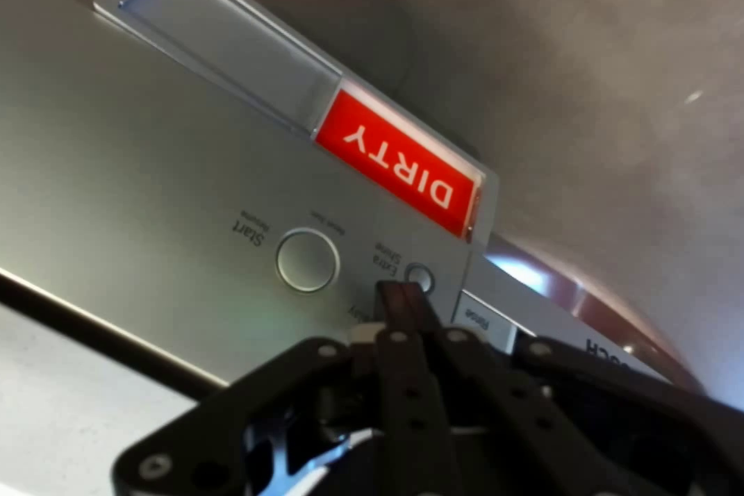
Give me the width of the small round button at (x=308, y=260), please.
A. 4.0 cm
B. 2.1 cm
B
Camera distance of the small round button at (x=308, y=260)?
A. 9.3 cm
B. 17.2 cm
B
